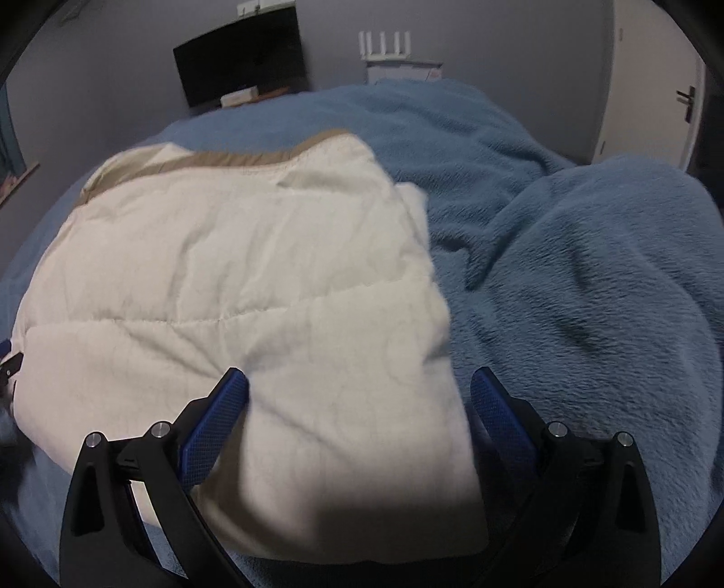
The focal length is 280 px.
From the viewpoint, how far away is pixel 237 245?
145 millimetres

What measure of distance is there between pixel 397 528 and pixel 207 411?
74 millimetres

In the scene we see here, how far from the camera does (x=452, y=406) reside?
95 mm

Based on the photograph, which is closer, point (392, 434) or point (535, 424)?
point (535, 424)

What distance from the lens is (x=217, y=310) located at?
0.12 m

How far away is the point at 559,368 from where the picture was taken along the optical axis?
0.291 ft

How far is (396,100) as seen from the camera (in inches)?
14.88

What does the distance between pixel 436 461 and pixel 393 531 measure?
2.9 cm

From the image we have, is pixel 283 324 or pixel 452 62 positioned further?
pixel 452 62

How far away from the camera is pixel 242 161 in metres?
0.23

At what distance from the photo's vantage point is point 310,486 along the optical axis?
0.08 metres

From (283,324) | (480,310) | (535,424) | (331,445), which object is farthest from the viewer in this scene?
(480,310)

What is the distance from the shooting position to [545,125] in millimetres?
1293

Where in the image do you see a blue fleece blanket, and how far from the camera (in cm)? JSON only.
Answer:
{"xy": [566, 272], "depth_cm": 10.7}

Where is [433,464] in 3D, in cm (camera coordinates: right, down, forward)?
(2.4, 5.7, 8.1)

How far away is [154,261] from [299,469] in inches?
5.77

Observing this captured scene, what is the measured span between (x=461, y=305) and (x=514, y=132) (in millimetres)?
261

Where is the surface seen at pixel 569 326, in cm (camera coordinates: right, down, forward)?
(8.6, 1.3, 9.3)
